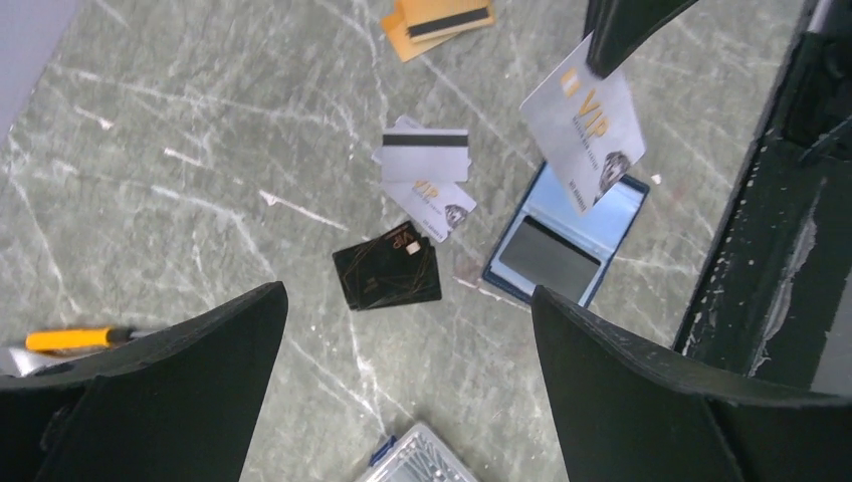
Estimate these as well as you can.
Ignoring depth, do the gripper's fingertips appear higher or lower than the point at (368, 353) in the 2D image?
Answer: higher
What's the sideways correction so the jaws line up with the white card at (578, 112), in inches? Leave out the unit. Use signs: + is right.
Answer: +3.0
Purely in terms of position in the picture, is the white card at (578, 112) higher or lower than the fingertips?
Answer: higher
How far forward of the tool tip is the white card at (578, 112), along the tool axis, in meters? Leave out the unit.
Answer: 0.094
